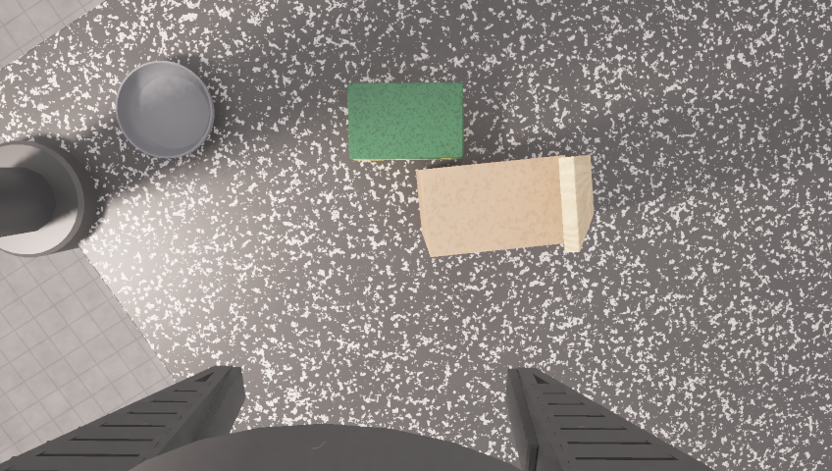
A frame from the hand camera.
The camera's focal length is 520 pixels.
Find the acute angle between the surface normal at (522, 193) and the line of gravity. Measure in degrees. Roughly 0°.
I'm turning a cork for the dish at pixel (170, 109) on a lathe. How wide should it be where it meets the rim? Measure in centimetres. Roughly 7.0cm.
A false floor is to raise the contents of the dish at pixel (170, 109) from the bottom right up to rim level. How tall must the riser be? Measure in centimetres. Roughly 1.5cm.
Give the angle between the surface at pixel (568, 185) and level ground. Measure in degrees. Roughly 23°.
